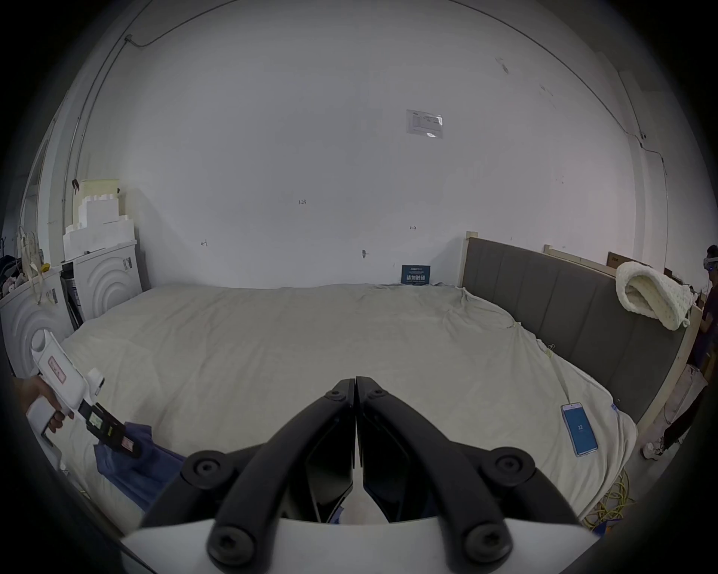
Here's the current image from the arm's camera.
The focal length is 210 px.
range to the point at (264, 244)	1097 mm
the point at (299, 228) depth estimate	1090 mm
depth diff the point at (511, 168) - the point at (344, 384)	937 mm
